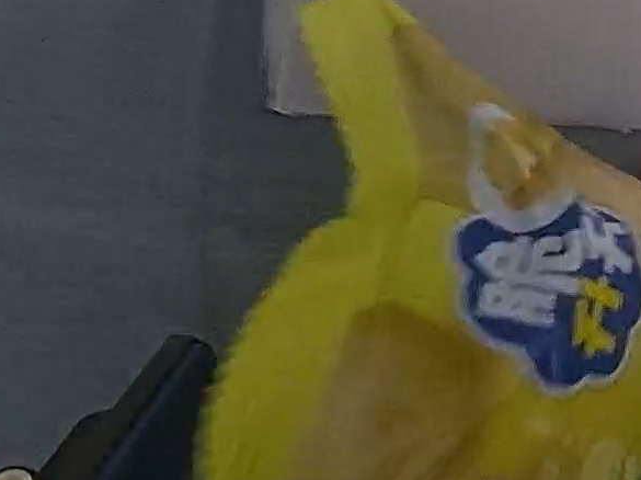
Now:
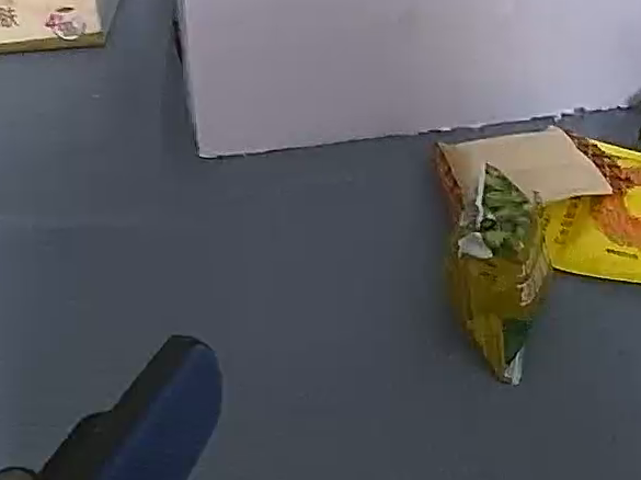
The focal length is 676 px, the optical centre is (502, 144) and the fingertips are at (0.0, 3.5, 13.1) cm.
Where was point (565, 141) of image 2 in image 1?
out of view
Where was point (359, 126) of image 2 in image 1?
[549, 98]
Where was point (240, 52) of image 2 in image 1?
out of view
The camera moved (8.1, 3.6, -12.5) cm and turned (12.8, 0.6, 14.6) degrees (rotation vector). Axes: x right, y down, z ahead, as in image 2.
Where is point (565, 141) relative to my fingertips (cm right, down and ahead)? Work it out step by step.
Match in image 1: out of view, so can't triangulate
Depth ≈ 31.6 cm
Right of the camera = (x − centre x) × depth ÷ focal length = (565 − 502) × 31.6 ÷ 676 = 2.9 cm
Down from the camera = (y − centre y) × depth ÷ focal length = (141 − 144) × 31.6 ÷ 676 = -0.1 cm
From the fingertips = (right, down, depth) − fingertips = (2.9, -0.1, 31.6) − (0.0, 3.5, 13.1) = (2.9, -3.6, 18.5) cm
Between the fingers? no
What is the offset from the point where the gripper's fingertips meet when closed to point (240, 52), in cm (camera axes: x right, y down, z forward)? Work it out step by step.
Match in image 1: out of view, so can't triangulate
Depth ≈ 26.0 cm
Right of the camera ≈ -10.7 cm
Down from the camera ≈ -3.8 cm
From the fingertips = (right, down, depth) − fingertips = (-10.7, -3.8, 26.0) − (0.0, 3.5, 13.1) = (-10.7, -7.3, 12.9) cm
Between the fingers? no
